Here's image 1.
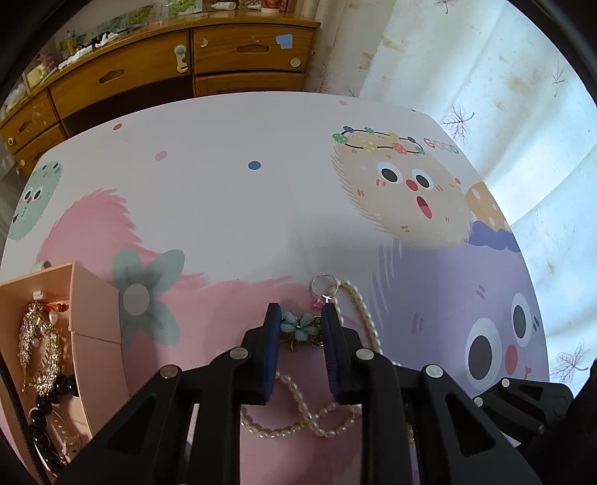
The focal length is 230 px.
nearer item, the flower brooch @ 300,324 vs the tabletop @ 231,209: the flower brooch
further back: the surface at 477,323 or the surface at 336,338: the surface at 477,323
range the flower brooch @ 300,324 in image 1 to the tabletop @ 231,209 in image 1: 91 millimeters
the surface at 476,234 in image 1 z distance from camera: 198 millimeters
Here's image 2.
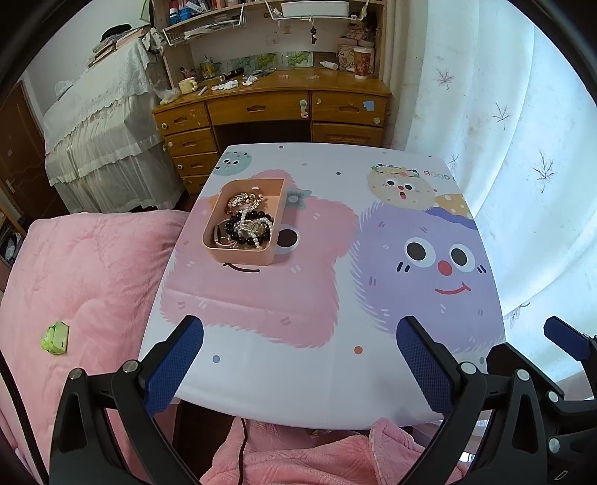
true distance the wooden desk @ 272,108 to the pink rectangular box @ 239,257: 818 millimeters
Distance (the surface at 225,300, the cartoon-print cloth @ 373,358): 250 millimeters
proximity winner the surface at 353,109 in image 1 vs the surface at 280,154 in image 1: the surface at 280,154 in image 1
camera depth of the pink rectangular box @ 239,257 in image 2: 382 millimeters
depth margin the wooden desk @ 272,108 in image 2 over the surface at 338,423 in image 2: 628 millimeters
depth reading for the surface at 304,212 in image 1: 165 millimeters
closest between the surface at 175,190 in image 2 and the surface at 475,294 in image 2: the surface at 475,294 in image 2
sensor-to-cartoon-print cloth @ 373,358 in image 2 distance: 296 millimeters
